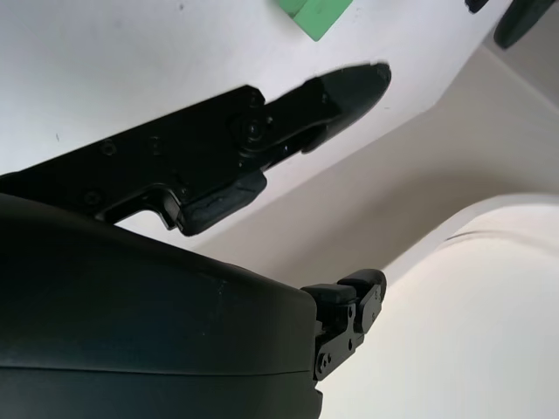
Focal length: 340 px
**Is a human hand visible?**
No, none visible

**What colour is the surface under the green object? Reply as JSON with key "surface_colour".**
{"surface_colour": "white"}

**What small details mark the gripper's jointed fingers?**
Small round screws or holes

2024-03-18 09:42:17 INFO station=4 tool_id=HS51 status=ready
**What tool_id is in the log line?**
HS51

**Camera-to-green block @ (x=316, y=16) range in centimetres?**
The distance between the lens and the green block @ (x=316, y=16) is 27.3 cm.

**closer one? the spot at (x=13, y=117) / the spot at (x=393, y=147)**
Comparing the spot at (x=13, y=117) with the spot at (x=393, y=147), the nearer to the camera is the spot at (x=13, y=117).

